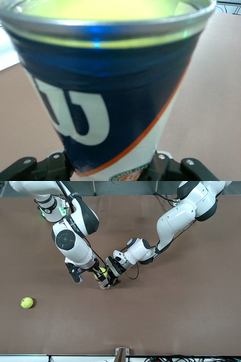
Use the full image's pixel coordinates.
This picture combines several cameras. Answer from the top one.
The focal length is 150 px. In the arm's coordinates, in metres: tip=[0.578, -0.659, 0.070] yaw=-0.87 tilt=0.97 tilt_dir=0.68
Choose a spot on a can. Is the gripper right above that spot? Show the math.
Can: at (113, 112)
Going straight down, the gripper lands at: (112, 147)
Offset right in the picture ≈ 0.006 m
Offset up in the picture ≈ -0.044 m (as if seen from straight overhead; perspective puts the point's pixel above the landing spot)
Picture right, in the arm's axes = (cos(yaw), sin(yaw)) = (cos(-0.87), sin(-0.87)) = (0.645, -0.764)
Picture up, in the arm's axes = (-sin(yaw), cos(yaw)) = (0.764, 0.645)
Move = offset right · picture right + offset up · picture up = 0.006 · (0.645, -0.764) + (-0.044) · (0.764, 0.645) = (-0.030, -0.033) m
Goal = tip + move = (0.578, -0.659) + (-0.030, -0.033) = (0.548, -0.692) m
Length of the move = √((-0.030)² + (-0.033)²) = 0.045 m
Lined up (within 0.02 m)? 0.045 ≥ 0.02, so no
